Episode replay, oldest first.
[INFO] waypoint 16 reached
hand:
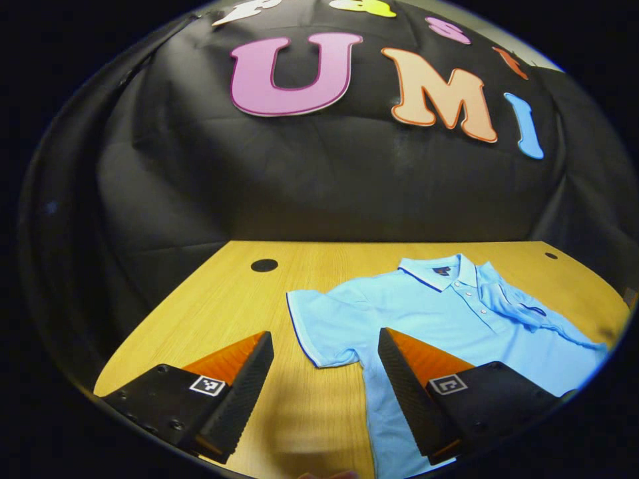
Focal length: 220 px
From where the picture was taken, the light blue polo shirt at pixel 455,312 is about 23.8 centimeters away.
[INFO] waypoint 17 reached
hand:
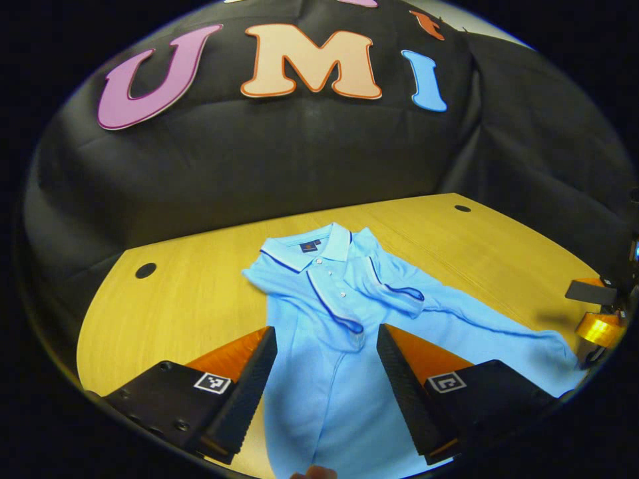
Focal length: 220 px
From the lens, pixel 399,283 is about 27.5 centimeters away.
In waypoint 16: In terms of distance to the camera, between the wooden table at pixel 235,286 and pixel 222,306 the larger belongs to the wooden table at pixel 235,286.
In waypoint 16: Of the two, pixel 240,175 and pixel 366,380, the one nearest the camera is pixel 366,380.
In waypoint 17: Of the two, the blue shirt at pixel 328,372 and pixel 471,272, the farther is pixel 471,272.
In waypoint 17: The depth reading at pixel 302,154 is 44.0 centimeters.
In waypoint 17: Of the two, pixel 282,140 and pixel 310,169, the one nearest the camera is pixel 282,140.
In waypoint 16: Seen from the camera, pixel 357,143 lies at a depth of 41.2 centimeters.
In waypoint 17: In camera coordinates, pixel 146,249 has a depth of 40.3 centimeters.
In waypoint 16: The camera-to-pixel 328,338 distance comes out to 21.2 centimeters.
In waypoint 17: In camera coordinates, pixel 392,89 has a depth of 39.0 centimeters.
